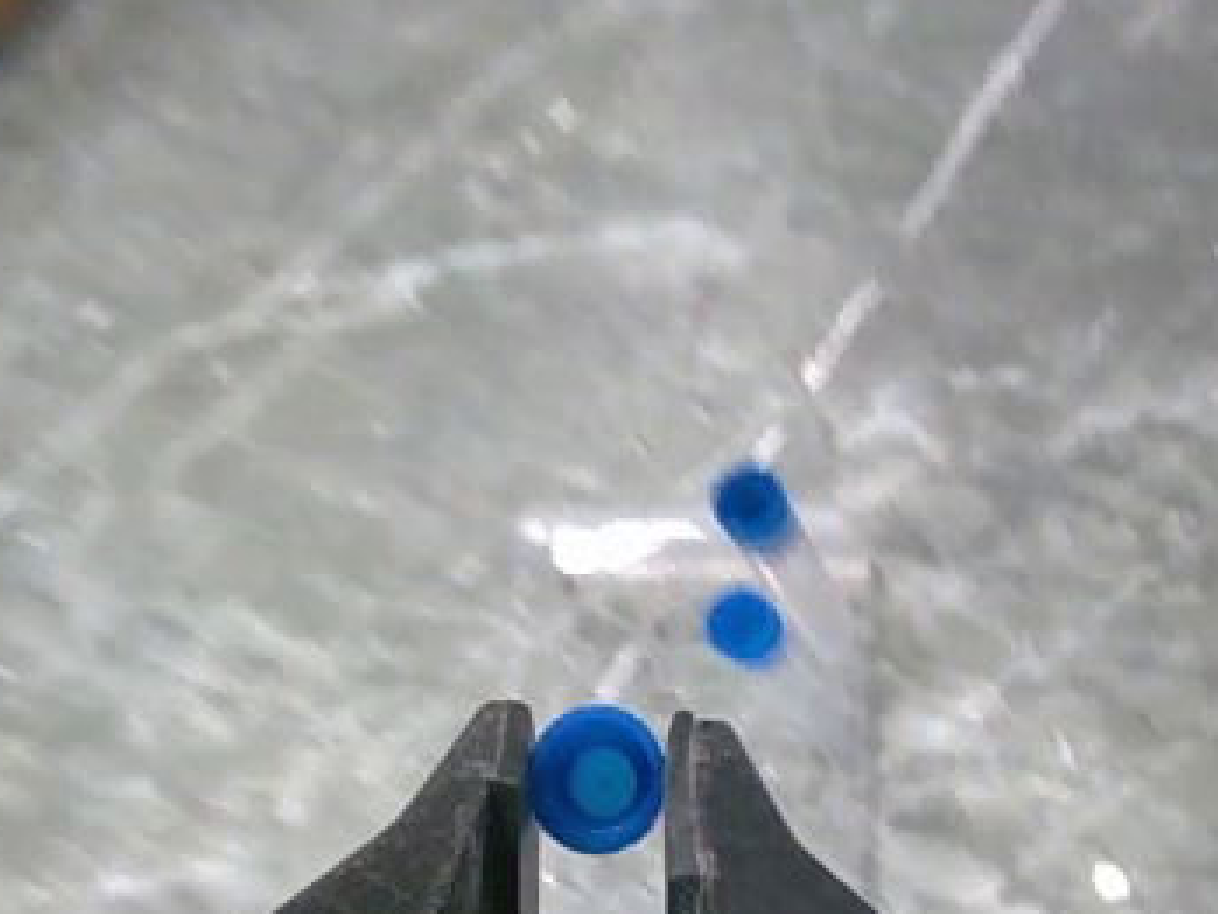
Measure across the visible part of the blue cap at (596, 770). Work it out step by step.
Physical span ≈ 1.3 cm
Edge pixels: (596, 705), (596, 852)
Span in the image = 852 - 705 = 147 px
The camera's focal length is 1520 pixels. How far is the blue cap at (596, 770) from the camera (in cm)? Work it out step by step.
Distance = focal length · physical span / span in the image = 1520 · 1.3 / 147 = 13.4 cm
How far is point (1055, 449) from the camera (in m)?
0.346
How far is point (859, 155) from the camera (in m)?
0.379
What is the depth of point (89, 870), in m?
0.380
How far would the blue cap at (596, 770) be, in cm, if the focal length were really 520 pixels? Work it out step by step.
Distance = focal length · physical span / span in the image = 520 · 1.3 / 147 = 4.6 cm
